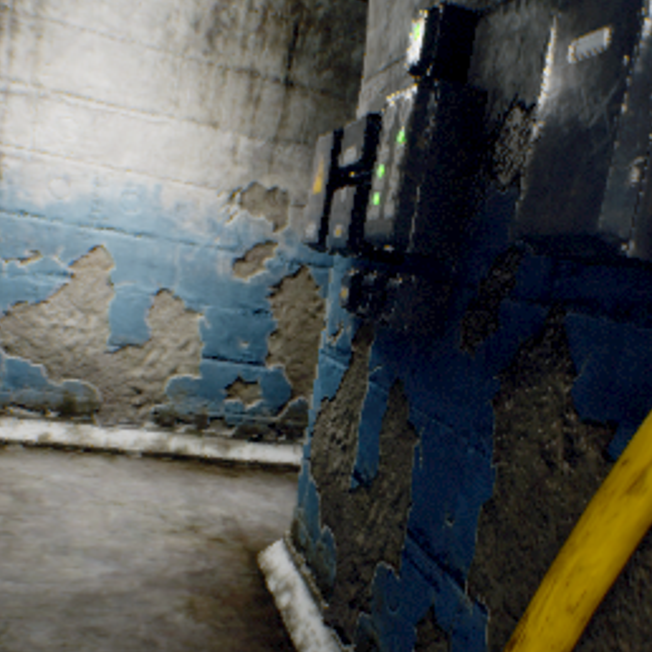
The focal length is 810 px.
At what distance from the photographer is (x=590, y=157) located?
1.15 m

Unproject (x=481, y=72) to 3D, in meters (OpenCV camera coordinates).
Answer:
(0.39, -0.61, 2.03)

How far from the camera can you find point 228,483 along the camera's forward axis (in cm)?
452

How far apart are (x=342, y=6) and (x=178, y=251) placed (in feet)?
5.48

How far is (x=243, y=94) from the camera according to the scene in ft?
16.0

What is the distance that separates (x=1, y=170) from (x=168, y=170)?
0.85 meters

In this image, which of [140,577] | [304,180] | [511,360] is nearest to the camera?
[511,360]

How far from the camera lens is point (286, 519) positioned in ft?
13.2

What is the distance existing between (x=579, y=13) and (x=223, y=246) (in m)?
3.82

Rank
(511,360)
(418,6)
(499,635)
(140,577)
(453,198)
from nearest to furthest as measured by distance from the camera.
(499,635), (511,360), (453,198), (418,6), (140,577)

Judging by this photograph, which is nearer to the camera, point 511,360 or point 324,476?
point 511,360

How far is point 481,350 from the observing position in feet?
5.85

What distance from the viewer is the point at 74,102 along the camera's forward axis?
4702 millimetres

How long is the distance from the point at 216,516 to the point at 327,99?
2557 millimetres

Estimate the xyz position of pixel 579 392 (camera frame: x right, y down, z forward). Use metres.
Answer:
(0.45, 0.12, 1.37)

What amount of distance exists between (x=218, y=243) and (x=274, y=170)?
545 mm

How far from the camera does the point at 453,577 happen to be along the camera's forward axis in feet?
5.70

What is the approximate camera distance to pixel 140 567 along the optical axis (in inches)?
124

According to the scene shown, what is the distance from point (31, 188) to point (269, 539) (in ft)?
7.77

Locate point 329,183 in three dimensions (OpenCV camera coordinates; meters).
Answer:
(0.03, -0.45, 2.71)

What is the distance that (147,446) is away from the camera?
4876 millimetres

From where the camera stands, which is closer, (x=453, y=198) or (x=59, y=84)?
(x=453, y=198)
